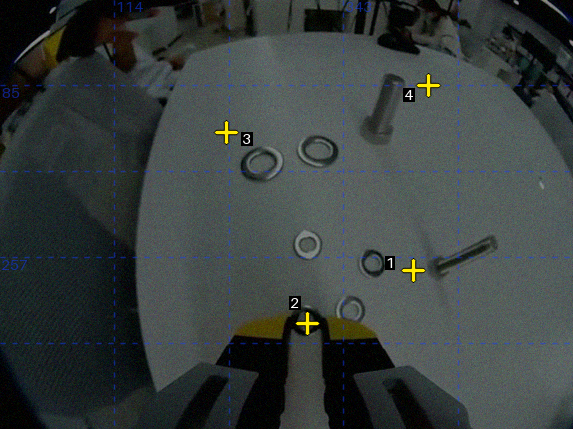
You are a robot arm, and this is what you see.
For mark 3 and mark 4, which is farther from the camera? mark 4
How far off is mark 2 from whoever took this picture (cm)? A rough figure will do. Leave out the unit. 12
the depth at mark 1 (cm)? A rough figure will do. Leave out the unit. 12
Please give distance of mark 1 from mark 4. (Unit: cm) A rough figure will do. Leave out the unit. 31
